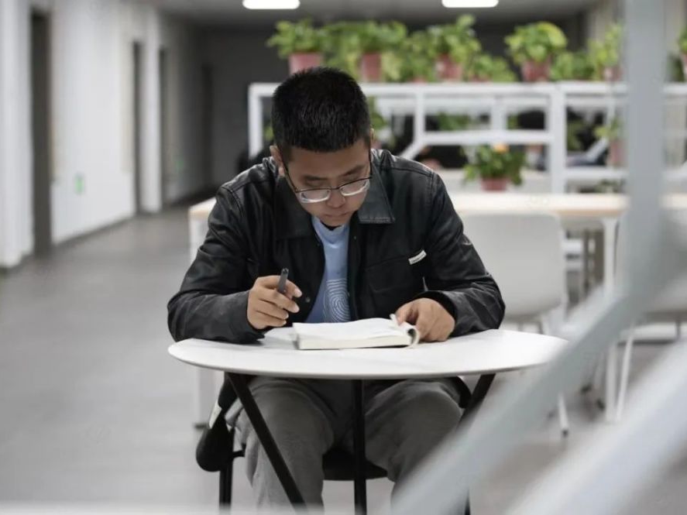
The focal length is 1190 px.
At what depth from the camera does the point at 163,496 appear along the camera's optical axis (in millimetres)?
3249

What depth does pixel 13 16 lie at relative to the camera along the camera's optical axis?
9.06 m

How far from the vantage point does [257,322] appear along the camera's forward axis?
77.2 inches

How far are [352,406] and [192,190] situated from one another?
55.6 ft

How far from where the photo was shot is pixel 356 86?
2.05m

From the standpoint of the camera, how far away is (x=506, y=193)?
5.47 metres

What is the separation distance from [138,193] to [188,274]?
1313 cm

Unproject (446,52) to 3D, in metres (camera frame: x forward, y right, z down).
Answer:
(6.03, 0.52, -1.04)

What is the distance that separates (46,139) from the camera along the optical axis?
10.3 m

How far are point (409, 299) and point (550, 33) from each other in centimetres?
422

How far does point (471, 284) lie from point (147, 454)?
182 centimetres

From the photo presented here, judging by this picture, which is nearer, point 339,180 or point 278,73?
point 339,180

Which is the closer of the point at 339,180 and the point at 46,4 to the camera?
the point at 339,180

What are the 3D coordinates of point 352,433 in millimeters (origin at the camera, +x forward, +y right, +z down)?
(2143, 15, 316)

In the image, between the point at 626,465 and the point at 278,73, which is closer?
the point at 626,465

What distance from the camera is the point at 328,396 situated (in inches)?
84.2

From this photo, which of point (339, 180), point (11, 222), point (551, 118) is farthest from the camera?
point (11, 222)

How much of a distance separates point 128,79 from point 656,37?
46.3ft

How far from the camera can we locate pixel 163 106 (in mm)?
16640

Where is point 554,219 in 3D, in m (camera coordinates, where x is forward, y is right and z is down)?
(3.71, 0.65, -0.12)

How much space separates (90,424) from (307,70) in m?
2.36

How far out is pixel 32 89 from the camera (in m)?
10.2

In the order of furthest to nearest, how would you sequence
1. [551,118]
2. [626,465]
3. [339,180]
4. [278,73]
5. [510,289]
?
[278,73] > [551,118] > [510,289] > [339,180] > [626,465]
